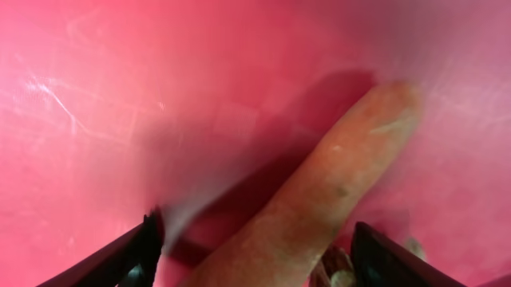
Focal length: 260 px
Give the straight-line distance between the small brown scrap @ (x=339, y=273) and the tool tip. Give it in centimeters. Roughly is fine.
around 3 cm
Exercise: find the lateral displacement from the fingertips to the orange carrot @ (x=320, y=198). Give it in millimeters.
right 20 mm
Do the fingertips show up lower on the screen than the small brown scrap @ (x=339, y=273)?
no
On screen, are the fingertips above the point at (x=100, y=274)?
yes
